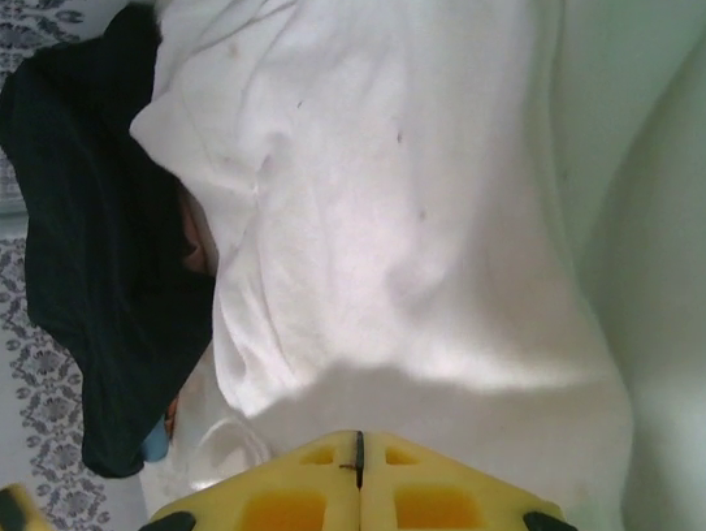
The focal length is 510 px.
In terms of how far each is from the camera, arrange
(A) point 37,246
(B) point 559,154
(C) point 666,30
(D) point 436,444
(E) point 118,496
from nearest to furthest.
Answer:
(C) point 666,30, (B) point 559,154, (D) point 436,444, (A) point 37,246, (E) point 118,496

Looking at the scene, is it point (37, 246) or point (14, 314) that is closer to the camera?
point (37, 246)

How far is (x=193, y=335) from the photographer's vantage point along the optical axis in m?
0.304

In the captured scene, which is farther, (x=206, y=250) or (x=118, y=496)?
(x=118, y=496)

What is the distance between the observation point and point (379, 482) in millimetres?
71

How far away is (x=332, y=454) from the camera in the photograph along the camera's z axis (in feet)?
0.267

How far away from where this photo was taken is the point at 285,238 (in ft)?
0.630

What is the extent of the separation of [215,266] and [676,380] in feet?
0.779

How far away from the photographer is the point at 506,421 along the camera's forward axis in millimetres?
129

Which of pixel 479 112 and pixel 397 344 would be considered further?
pixel 397 344

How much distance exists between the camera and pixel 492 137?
123 millimetres

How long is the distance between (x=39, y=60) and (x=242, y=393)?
259mm

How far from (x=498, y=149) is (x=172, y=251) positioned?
0.222 metres

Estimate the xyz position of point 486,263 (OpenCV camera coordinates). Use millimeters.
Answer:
(34, 0, 128)

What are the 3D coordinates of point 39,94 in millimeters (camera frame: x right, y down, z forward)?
(-193, -105, 314)

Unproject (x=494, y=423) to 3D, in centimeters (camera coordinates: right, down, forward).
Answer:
(3.7, 4.1, 13.3)

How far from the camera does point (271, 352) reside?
7.97 inches

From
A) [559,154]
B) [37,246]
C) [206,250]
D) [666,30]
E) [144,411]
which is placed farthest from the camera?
[37,246]

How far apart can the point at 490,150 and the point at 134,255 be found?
9.18 inches

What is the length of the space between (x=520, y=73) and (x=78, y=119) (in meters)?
0.276

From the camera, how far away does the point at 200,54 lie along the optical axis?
0.750 ft

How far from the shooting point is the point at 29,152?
12.89 inches

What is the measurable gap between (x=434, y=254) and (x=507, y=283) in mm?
22
